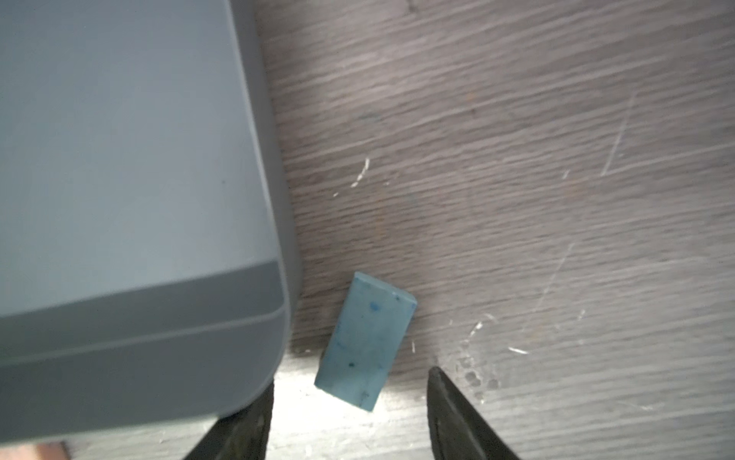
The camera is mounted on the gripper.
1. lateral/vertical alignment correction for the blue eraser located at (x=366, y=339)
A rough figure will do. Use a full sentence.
To face the blue eraser located at (x=366, y=339) head-on, the hand should translate 3 mm to the right and 10 mm up.
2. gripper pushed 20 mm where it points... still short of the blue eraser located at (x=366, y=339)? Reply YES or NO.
NO
